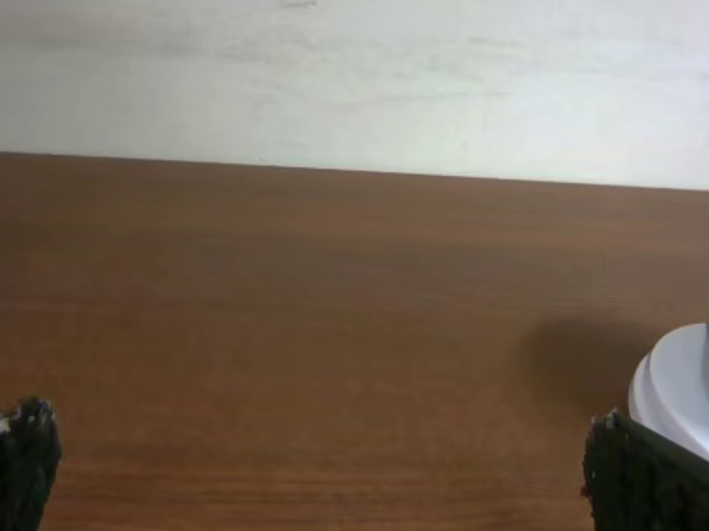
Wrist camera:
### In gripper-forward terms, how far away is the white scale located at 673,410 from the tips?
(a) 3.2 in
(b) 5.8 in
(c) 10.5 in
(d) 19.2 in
(b) 5.8 in

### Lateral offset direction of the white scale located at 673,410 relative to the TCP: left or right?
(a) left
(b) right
(b) right

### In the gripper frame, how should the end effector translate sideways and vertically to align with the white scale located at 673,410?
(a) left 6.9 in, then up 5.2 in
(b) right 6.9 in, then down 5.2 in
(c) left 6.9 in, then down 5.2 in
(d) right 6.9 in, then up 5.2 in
(b) right 6.9 in, then down 5.2 in

